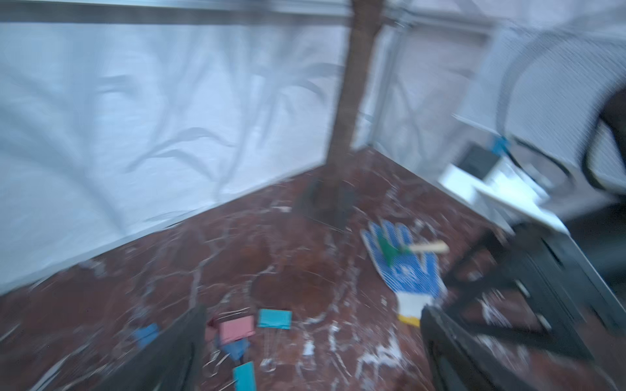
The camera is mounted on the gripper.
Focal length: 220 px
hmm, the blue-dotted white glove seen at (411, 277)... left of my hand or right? right
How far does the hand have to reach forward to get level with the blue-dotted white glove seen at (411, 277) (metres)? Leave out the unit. 0.261
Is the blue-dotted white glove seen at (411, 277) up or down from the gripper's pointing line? down
